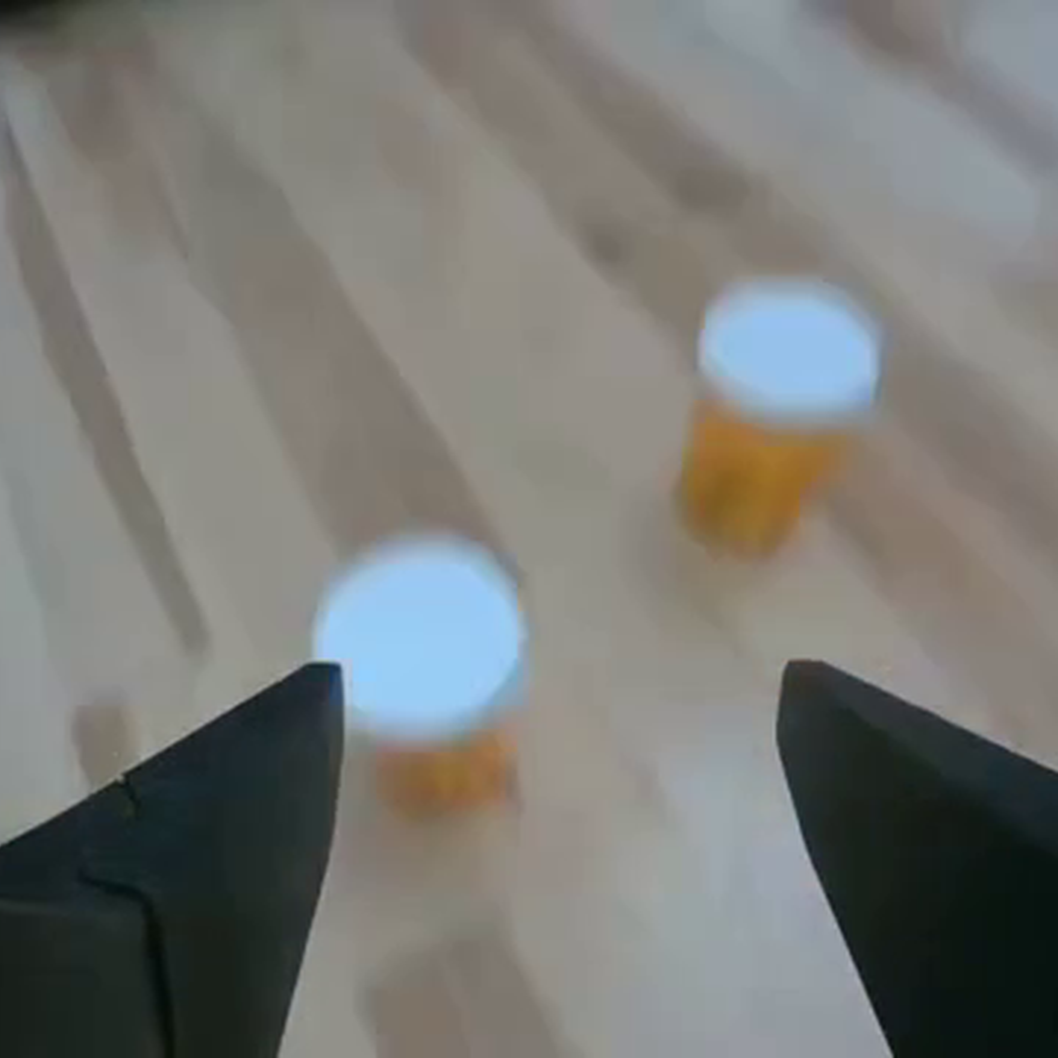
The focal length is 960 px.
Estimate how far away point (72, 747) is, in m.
0.261
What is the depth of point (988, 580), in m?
0.273
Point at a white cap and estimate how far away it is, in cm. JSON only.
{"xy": [421, 633], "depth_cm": 20.1}
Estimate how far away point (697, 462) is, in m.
0.272
